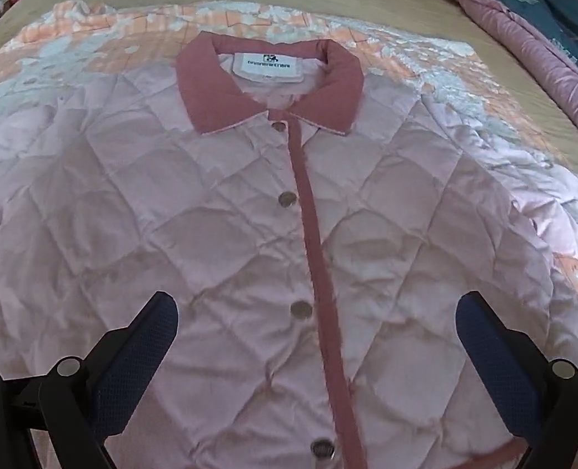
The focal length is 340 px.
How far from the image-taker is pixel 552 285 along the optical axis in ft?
0.831

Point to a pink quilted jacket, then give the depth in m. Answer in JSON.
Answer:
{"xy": [226, 250], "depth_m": 0.255}

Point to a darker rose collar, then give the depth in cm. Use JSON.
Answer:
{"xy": [331, 97], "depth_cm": 35.5}

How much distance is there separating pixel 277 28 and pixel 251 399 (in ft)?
1.749

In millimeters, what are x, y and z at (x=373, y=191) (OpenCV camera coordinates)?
(77, -39, 305)

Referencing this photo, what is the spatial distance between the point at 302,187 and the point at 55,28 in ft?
1.810

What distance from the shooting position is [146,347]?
0.091 metres

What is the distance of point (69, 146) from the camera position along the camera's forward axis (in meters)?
0.278

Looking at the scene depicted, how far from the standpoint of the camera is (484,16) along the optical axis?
0.712 m

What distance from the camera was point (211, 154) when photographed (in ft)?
1.005

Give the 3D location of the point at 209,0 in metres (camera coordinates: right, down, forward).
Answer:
(-0.174, -0.474, 0.570)

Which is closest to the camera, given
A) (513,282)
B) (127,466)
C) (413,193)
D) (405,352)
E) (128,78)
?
(127,466)

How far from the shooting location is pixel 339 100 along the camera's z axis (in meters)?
0.356

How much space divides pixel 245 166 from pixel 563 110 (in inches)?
28.87

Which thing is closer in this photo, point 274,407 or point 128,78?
point 274,407

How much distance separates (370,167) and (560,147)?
1.438 feet

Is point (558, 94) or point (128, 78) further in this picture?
point (558, 94)

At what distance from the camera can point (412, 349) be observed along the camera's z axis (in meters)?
0.223

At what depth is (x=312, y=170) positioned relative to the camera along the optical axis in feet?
1.021
